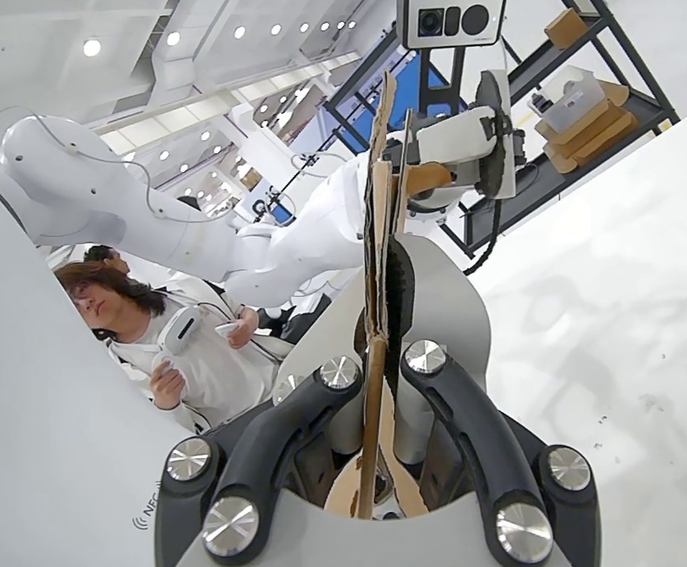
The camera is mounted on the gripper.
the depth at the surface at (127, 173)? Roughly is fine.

46 centimetres

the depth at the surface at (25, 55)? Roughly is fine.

315 centimetres

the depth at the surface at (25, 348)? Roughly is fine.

32 centimetres

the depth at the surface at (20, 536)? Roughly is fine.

29 centimetres

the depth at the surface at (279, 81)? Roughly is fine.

523 centimetres

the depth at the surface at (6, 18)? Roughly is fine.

280 centimetres

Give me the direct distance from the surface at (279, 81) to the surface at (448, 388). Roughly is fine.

589 centimetres

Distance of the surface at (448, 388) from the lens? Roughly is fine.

8 centimetres

